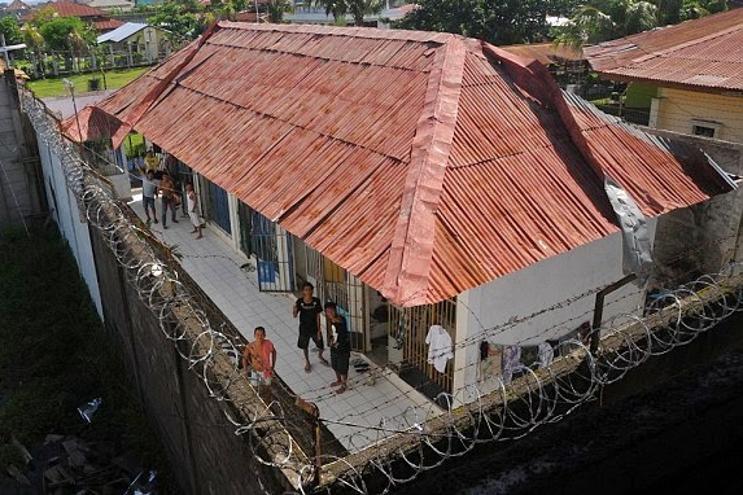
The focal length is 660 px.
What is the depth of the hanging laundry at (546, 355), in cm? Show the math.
Endpoints: (543, 341), (547, 366)
Actual span ≈ 32.7 cm
Apparent span = √((547 - 543)² + (366 - 341)²) = 25 px
Distance from the camera = focal length × actual span / apparent span = 660 × 32.7 / 25 = 863.3 cm
